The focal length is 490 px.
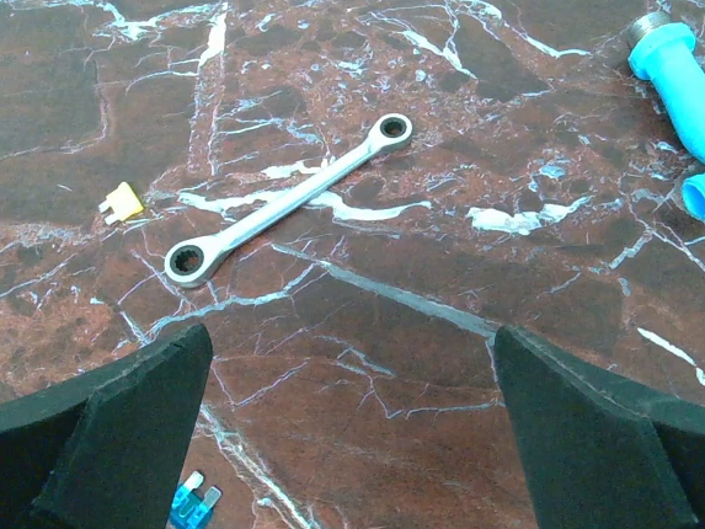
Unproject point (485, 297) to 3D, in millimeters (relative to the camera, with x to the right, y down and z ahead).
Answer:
(57, 14, 206)

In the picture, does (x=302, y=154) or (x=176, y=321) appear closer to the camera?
(x=176, y=321)

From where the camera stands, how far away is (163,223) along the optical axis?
0.781 feet

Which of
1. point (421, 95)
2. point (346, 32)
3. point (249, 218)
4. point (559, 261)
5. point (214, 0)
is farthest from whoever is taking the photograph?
point (214, 0)

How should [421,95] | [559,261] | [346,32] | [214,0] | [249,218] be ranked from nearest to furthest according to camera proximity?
[559,261] < [249,218] < [421,95] < [346,32] < [214,0]

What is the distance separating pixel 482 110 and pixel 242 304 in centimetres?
15.6

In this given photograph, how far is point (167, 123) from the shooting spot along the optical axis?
0.27 meters

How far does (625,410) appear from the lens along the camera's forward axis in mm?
80

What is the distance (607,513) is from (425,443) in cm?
10.3

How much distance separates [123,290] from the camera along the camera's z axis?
0.22 m

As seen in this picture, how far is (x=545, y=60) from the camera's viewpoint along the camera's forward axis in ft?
0.86

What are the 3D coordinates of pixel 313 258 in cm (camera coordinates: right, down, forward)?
(-1.8, -0.2, 22.2)

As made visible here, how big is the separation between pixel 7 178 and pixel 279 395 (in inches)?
7.74

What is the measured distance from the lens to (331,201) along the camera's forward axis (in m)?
0.23

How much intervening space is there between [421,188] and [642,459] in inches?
6.83

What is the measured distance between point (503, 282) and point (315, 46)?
0.18 m

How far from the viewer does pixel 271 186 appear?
0.24 meters

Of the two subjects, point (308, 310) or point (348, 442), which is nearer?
point (348, 442)

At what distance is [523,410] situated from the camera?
12.5 centimetres

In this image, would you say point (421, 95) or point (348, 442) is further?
point (421, 95)

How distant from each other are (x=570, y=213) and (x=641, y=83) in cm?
9.2

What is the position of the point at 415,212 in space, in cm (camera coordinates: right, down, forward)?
(2.9, -2.4, 22.8)

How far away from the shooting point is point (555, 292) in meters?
0.20
